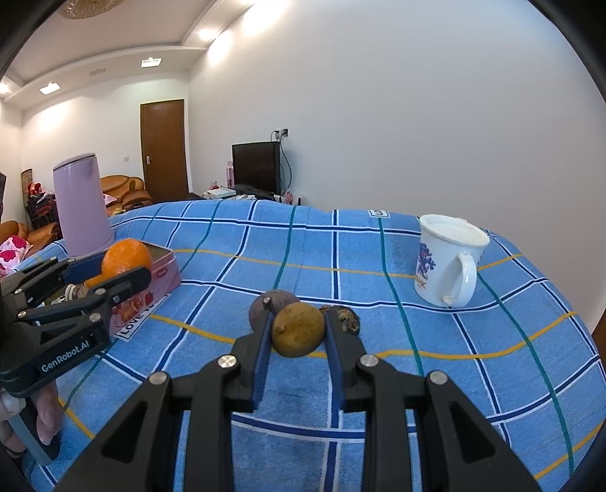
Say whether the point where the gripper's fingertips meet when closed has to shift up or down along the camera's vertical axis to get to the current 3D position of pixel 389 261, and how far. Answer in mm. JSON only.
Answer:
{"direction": "up", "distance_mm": 33}

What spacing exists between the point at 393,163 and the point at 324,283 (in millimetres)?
1147

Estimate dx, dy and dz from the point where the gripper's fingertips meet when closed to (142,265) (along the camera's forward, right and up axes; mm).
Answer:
(17, -116, 32)

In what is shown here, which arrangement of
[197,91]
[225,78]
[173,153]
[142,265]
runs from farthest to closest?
1. [173,153]
2. [197,91]
3. [225,78]
4. [142,265]

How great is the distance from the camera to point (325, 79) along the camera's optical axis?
49.22 inches

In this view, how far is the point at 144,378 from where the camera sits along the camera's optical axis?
155mm

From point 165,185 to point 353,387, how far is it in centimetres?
472.8

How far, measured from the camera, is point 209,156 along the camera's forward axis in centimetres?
304.0

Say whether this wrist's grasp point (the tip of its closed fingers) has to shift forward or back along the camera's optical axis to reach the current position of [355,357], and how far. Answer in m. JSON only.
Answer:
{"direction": "back", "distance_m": 0.051}

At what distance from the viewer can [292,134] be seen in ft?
5.504

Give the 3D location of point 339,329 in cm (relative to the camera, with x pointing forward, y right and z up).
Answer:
(9.7, 1.9, -3.1)

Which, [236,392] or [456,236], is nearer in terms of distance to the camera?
[236,392]

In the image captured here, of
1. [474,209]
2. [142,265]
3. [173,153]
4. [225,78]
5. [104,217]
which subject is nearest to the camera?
[142,265]

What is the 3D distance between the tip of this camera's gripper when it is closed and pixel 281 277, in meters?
0.185

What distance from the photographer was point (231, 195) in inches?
89.15

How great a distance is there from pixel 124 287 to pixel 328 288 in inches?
9.07

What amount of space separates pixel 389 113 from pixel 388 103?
0.066m

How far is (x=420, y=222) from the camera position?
253mm

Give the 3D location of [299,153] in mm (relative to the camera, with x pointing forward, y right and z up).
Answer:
(1687, 28, 828)

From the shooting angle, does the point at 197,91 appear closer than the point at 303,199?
No

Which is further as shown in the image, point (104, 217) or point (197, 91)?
point (197, 91)

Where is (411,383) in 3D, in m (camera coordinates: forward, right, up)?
(0.064, 0.039, -0.042)

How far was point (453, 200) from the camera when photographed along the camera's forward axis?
37.57 inches

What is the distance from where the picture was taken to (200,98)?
2.866 metres

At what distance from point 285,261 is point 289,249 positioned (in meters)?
0.029

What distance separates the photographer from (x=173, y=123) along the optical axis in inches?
133.48

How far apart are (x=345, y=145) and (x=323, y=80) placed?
0.543 m
